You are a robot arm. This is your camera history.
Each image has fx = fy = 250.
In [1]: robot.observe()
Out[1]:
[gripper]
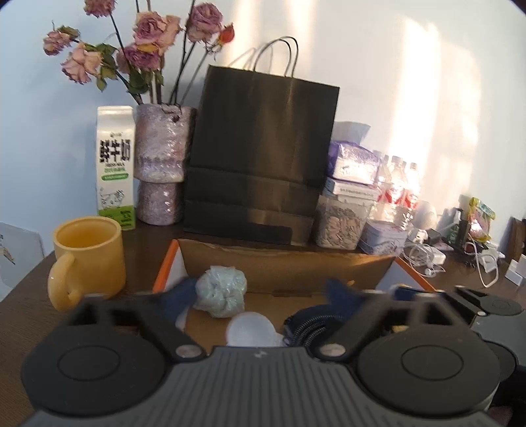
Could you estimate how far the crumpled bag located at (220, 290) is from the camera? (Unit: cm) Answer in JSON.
{"answer_cm": 25.6}
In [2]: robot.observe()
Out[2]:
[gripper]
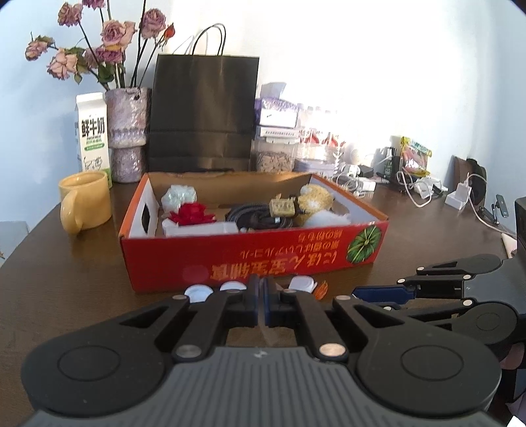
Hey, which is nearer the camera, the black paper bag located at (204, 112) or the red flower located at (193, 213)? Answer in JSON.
{"answer": "red flower"}
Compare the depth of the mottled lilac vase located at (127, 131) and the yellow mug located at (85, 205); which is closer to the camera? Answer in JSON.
{"answer": "yellow mug"}
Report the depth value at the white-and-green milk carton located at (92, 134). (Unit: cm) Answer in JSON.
{"answer_cm": 43.2}
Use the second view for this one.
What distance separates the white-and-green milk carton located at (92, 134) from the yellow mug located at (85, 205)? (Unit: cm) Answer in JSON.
{"answer_cm": 22.7}
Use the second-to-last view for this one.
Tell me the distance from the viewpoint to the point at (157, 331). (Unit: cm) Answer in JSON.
{"answer_cm": 6.6}
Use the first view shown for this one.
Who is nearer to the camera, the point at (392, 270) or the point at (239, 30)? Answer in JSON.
{"answer": "point at (392, 270)"}
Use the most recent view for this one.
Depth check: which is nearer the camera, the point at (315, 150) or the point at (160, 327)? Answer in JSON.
{"answer": "point at (160, 327)"}
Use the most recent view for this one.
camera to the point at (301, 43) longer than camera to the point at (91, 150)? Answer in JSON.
{"answer": true}
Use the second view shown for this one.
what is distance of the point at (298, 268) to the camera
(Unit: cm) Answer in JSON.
{"answer_cm": 28.3}
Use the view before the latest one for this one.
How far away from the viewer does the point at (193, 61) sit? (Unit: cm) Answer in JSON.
{"answer_cm": 45.0}
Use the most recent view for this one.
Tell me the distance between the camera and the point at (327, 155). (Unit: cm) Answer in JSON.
{"answer_cm": 73.9}
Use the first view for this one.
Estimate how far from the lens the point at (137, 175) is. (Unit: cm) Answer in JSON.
{"answer_cm": 42.0}
